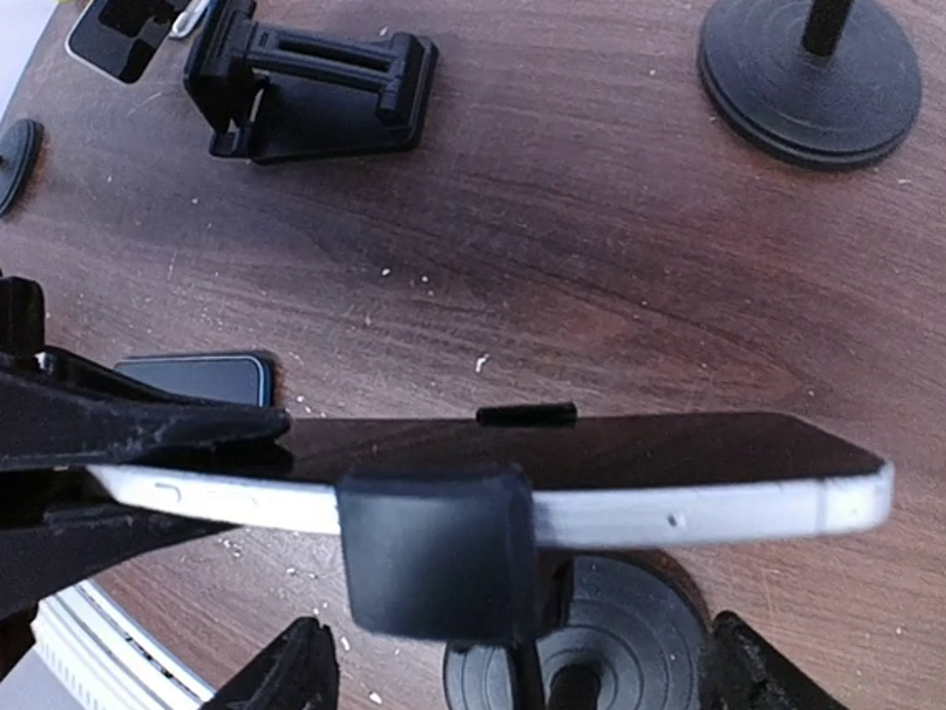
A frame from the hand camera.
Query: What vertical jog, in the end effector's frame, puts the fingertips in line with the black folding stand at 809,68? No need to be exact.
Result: Up by 5 in.
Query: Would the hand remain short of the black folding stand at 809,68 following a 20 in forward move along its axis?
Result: No.
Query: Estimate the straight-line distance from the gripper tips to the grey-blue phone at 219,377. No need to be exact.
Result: 10 in.
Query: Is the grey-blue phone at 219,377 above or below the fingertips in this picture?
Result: Above.
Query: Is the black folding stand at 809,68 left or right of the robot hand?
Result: Right.
